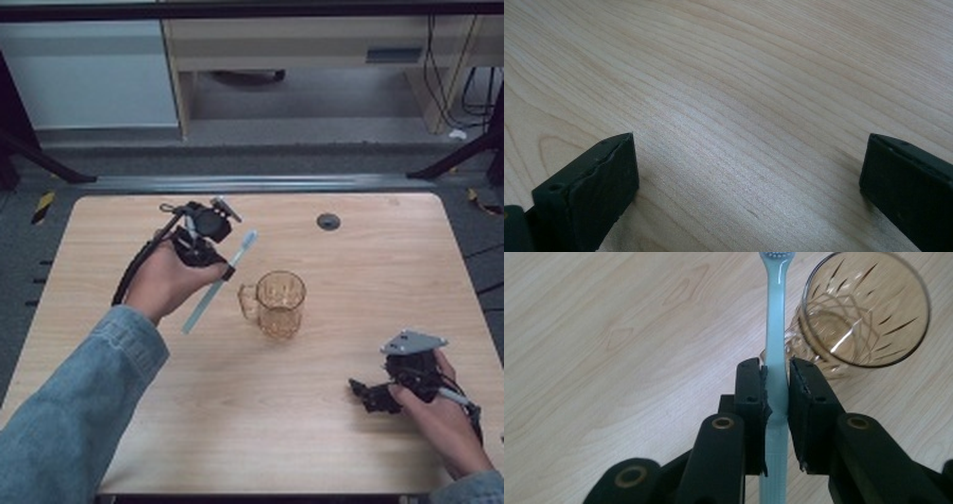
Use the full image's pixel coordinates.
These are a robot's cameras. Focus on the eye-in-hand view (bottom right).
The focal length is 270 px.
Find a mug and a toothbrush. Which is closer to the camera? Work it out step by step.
Mug: pixel (861, 310), depth ≈ 23.7 cm
Toothbrush: pixel (776, 310), depth ≈ 10.5 cm
Comparison: 10.5 < 23.7
Closer: toothbrush
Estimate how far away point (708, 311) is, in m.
0.266
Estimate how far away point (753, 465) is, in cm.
8.2
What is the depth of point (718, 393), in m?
0.253
